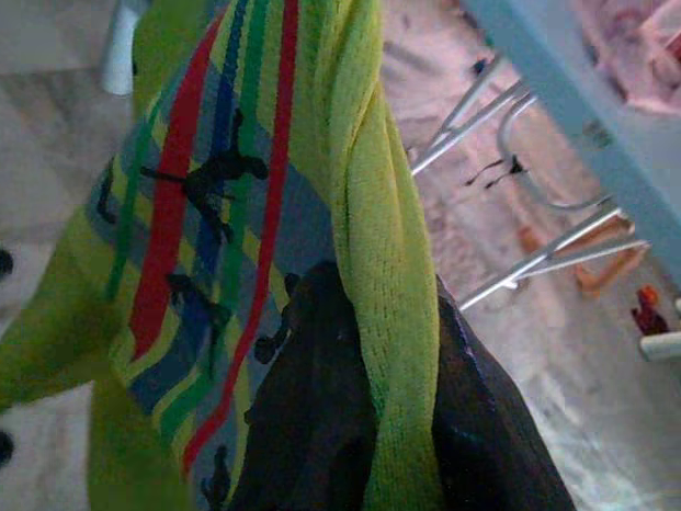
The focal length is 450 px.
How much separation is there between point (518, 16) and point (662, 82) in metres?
0.194

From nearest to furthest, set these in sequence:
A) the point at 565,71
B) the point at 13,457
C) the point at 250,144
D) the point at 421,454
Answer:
1. the point at 421,454
2. the point at 250,144
3. the point at 565,71
4. the point at 13,457

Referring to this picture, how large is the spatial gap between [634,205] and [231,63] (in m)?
0.484

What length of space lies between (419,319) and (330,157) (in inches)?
1.15

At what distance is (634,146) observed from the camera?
45.0cm

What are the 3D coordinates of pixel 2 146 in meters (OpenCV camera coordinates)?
(-0.664, -0.215, 0.860)

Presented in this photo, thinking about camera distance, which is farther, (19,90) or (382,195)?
(19,90)

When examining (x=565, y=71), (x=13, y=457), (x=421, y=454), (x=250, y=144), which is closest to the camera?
(x=421, y=454)

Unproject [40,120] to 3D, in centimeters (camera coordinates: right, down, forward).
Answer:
(-62.4, -28.1, 90.8)

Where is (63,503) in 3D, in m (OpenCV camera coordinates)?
(-0.432, 0.387, 0.687)

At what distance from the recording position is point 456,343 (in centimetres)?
6.4

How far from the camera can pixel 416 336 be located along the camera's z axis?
0.061m

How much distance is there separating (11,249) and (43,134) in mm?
257

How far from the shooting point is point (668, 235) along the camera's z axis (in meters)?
0.453

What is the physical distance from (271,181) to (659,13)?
0.609 metres

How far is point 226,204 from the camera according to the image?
13.0 centimetres

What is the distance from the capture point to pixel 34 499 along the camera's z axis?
0.675 metres

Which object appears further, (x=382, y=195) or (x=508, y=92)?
(x=508, y=92)

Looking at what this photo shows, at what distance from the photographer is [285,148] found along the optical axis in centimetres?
10.5

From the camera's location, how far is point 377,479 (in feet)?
0.187

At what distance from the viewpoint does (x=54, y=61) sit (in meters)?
0.970
